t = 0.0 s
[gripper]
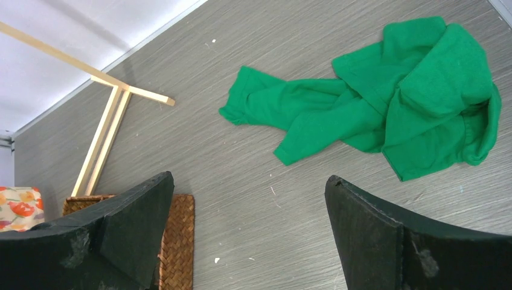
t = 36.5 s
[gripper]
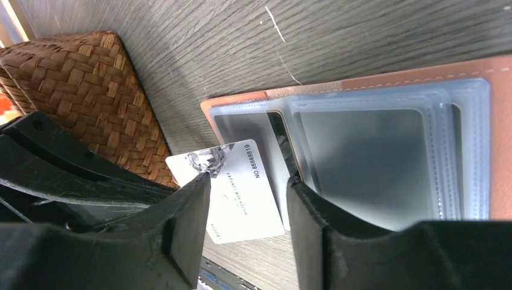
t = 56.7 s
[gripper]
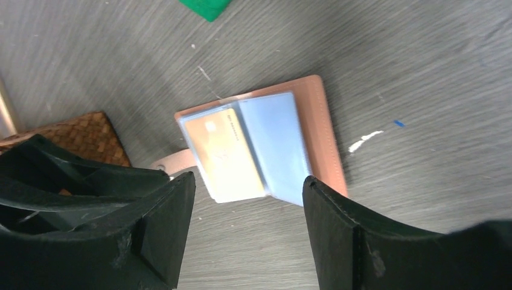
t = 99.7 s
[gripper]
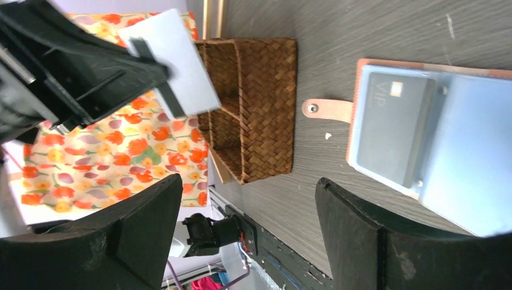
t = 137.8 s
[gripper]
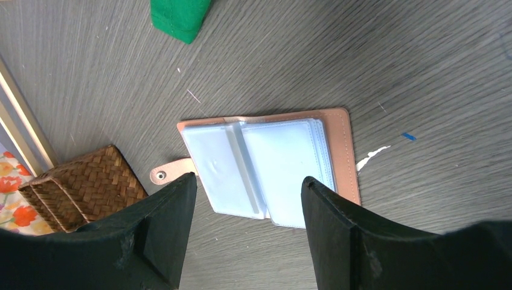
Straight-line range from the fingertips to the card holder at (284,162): 5 centimetres.
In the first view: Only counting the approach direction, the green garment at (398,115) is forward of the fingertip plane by 15 centimetres.
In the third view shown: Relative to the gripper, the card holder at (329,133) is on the right.
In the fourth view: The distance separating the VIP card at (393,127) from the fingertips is 13 centimetres.
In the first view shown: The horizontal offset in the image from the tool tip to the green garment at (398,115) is 18 centimetres right.
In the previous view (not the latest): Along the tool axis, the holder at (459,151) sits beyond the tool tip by 2 centimetres.
